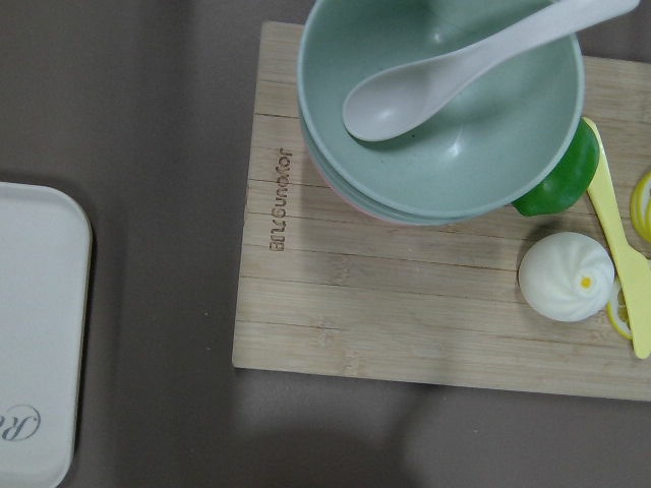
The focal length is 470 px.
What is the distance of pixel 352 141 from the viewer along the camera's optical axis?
25.8 centimetres

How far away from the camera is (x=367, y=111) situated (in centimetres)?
25.6

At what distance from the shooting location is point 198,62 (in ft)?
1.088

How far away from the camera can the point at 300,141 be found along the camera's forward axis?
1.047ft

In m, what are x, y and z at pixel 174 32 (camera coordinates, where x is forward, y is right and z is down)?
(0.330, -0.107, -0.148)

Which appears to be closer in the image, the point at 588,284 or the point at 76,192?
the point at 588,284

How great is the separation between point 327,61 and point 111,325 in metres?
0.240

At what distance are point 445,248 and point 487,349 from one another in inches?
3.05

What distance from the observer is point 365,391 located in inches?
13.57

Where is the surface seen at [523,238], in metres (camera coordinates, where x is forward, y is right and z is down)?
(0.328, 0.137, -0.003)

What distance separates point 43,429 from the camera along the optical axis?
339 mm

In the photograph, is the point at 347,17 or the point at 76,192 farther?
the point at 76,192

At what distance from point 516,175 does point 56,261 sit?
0.307 meters

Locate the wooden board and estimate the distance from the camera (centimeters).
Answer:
[407,305], 32.8 centimeters

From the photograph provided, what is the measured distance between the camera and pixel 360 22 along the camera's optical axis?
0.789 feet

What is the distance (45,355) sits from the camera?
33.7 cm
